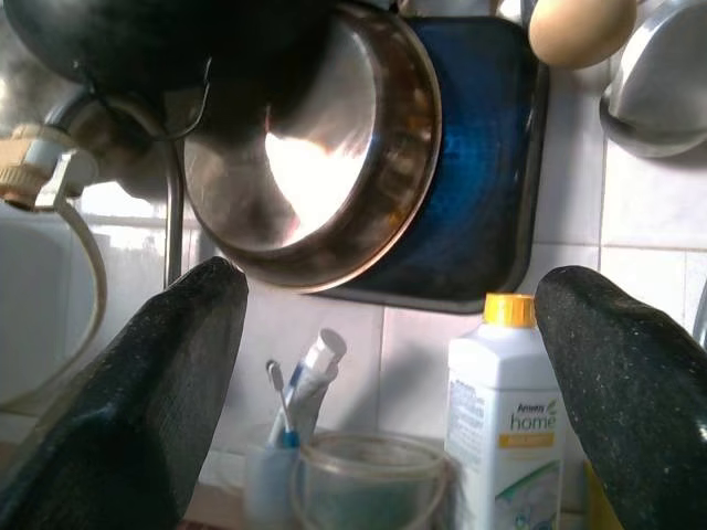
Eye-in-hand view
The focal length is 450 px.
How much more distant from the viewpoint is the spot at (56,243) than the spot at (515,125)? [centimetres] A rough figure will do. 17 centimetres
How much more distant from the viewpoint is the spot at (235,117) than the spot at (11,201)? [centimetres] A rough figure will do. 10 centimetres
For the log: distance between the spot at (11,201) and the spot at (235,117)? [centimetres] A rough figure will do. 18 centimetres
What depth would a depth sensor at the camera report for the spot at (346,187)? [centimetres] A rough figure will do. 34 centimetres
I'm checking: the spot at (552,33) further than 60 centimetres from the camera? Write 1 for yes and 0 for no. 0
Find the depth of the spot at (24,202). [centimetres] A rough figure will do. 29 centimetres
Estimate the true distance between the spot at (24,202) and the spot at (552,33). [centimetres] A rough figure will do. 39 centimetres
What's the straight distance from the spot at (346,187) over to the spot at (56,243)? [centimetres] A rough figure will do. 39 centimetres
